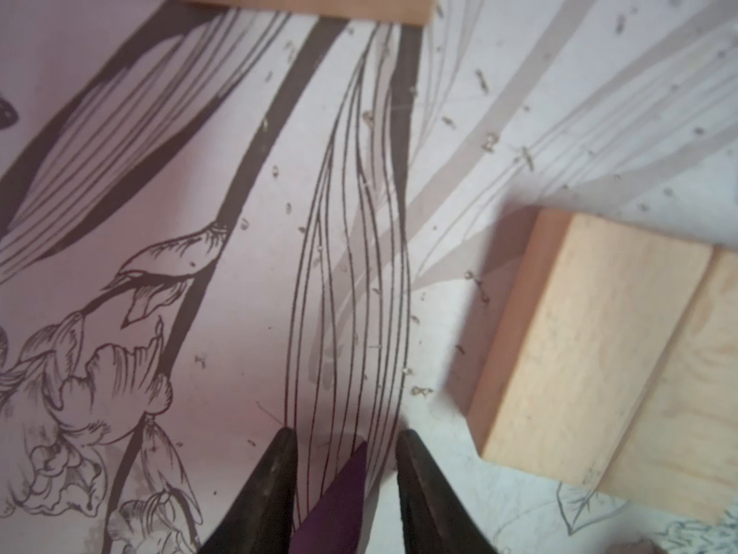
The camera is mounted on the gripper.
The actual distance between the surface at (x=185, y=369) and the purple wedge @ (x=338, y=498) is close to 0.06 meters.
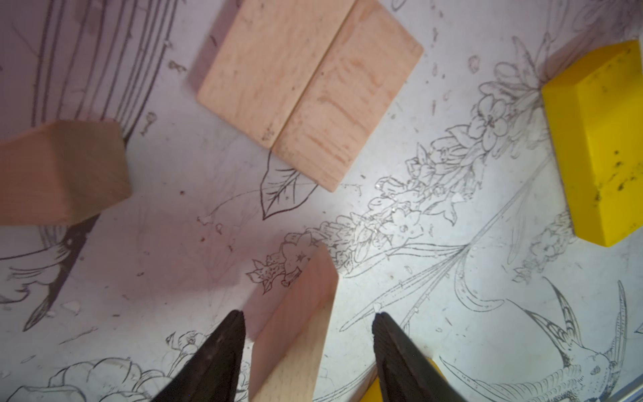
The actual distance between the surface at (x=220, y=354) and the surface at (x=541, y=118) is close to 0.17 meters.
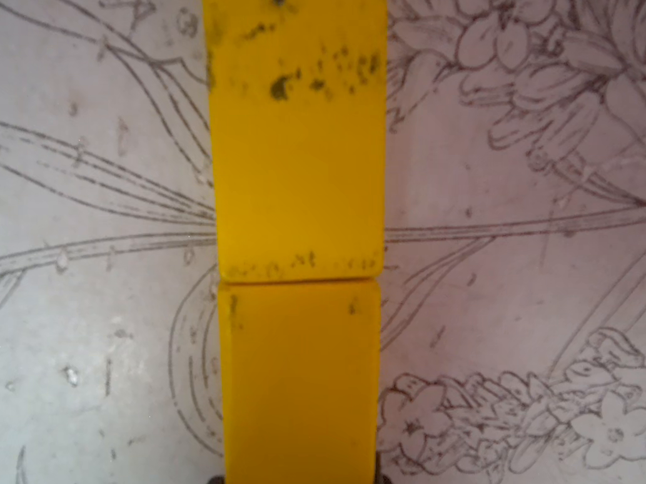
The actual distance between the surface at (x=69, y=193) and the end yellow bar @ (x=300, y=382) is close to 0.06 meters.
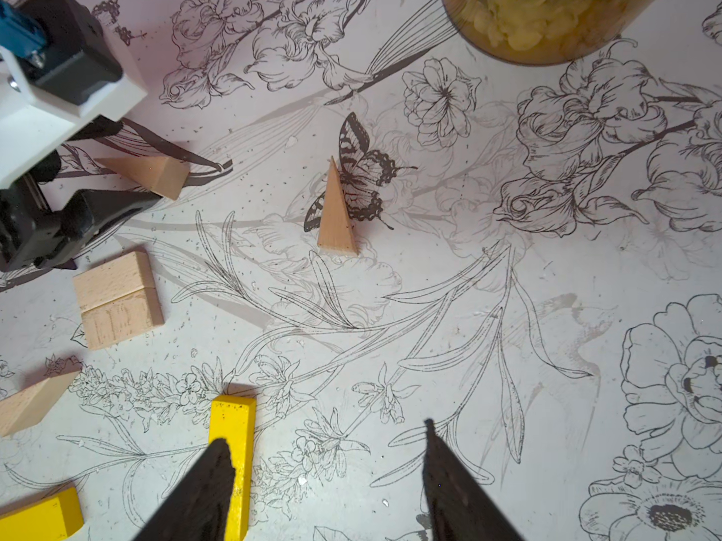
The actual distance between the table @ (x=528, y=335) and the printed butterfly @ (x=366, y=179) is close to 0.15 meters.
